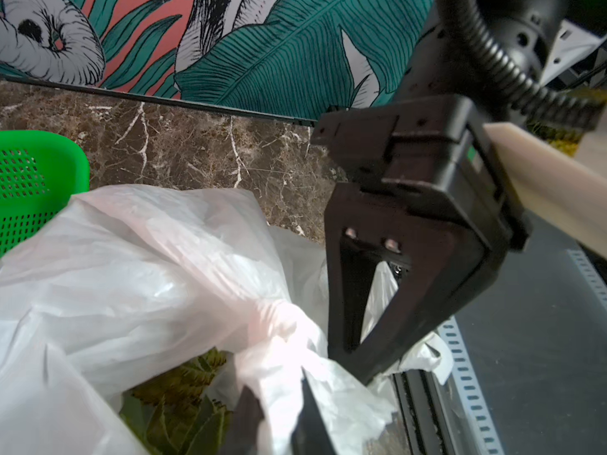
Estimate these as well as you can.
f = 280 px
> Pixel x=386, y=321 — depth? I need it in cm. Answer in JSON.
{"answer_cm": 11.7}
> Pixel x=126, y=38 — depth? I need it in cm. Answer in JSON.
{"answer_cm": 49.4}
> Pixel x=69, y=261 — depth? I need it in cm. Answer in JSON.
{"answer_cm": 11.5}
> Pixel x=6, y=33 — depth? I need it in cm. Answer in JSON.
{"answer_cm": 45.7}
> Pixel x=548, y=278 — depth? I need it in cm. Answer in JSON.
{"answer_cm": 57.1}
